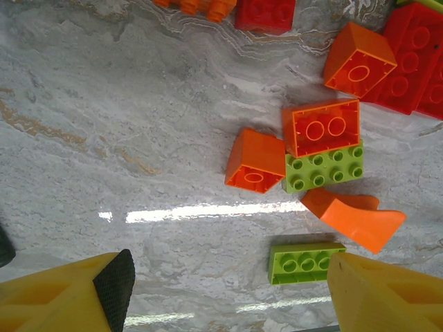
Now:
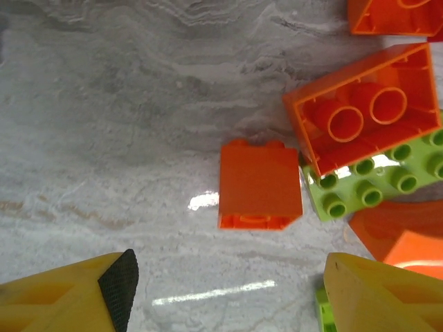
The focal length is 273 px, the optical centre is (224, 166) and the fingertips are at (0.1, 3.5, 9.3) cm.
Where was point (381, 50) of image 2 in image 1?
[335, 98]
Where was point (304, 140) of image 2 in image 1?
[292, 134]
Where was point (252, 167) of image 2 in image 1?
[259, 145]
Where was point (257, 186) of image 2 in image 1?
[261, 156]
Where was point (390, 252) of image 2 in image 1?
[325, 212]
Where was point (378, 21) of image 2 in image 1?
[338, 83]
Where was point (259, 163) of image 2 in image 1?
[263, 143]
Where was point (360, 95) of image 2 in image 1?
[324, 117]
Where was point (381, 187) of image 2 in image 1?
[324, 176]
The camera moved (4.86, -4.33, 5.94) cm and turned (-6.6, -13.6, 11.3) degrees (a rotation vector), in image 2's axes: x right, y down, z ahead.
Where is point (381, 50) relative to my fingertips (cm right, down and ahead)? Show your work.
Match in image 1: (335, 98)
Lens distortion: small
Without the rotation = (335, 98) rotated by (6.6, 13.6, -11.3) degrees = (404, 20)
Shift in y = 20 - 50 = -30 px
Pixels from centre = 20 - 166 = -146 px
Depth = (focal length * move down - pixels from centre * move ahead) / shift = (273 * (-4.33) - (-146) * 5.94) / (-30) = (-1182.09 - (-867.24)) / (-30) = -314.85 / (-30) = 10.5 cm
Right of the camera = (x - centre x) * depth / focal length = (381 - 224) * 10.5 / 273 = 6.0 cm
Down from the camera = (y - centre y) * depth / focal length = (50 - 166) * 10.5 / 273 = -4.5 cm
From the fingertips = (right, down, depth) - fingertips = (6.0, -4.5, 10.5) - (0.1, 3.5, 9.3) = (5.9, -8.0, 1.2) cm
Would closing now pinch that exact spot? no
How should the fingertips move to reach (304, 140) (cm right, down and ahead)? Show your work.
Match in image 1: (292, 134)
Lens distortion: small
Without the rotation = (292, 134) rotated by (6.6, 13.6, -11.3) degrees = (357, 76)
Shift in y = 76 - 140 = -64 px
Pixels from centre = 76 - 166 = -90 px
Depth = (focal length * move down - pixels from centre * move ahead) / shift = (273 * (-4.33) - (-90) * 5.94) / (-64) = (-1182.09 - (-534.6)) / (-64) = -647.49 / (-64) = 10.1 cm
Right of the camera = (x - centre x) * depth / focal length = (304 - 224) * 10.1 / 273 = 3.0 cm
Down from the camera = (y - centre y) * depth / focal length = (140 - 166) * 10.1 / 273 = -1.0 cm
From the fingertips = (right, down, depth) - fingertips = (3.0, -1.0, 10.1) - (0.1, 3.5, 9.3) = (2.9, -4.5, 0.8) cm
Would closing now pinch that exact spot? no
